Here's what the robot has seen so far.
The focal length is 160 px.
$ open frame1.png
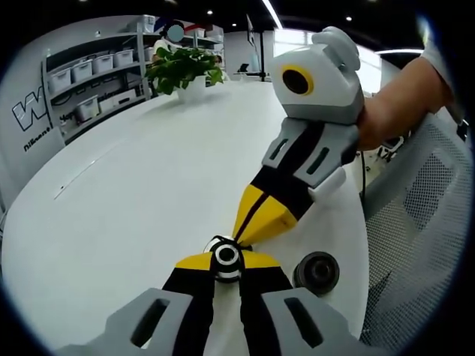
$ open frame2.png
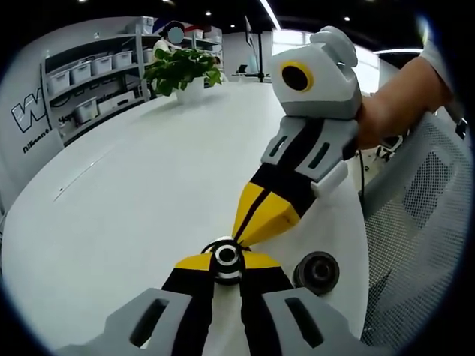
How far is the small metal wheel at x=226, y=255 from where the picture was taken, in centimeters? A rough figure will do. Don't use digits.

Twelve centimetres.

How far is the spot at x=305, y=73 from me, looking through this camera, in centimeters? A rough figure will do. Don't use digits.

Nine centimetres.

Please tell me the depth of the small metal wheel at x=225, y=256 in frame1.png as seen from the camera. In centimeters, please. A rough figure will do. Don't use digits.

Twelve centimetres.

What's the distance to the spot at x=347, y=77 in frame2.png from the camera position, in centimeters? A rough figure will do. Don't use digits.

Eight centimetres.

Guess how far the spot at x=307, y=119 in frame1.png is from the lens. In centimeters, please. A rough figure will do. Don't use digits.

Thirteen centimetres.

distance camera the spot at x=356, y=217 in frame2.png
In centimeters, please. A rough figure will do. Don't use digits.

Sixteen centimetres.

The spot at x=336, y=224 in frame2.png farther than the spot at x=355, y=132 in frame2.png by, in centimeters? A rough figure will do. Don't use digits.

Six centimetres.

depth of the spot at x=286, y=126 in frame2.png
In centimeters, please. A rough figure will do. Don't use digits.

Fifteen centimetres.

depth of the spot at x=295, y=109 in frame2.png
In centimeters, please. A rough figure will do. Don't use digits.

Fourteen centimetres.

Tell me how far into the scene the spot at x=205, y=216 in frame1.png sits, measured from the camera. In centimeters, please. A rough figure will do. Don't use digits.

Eighteen centimetres.

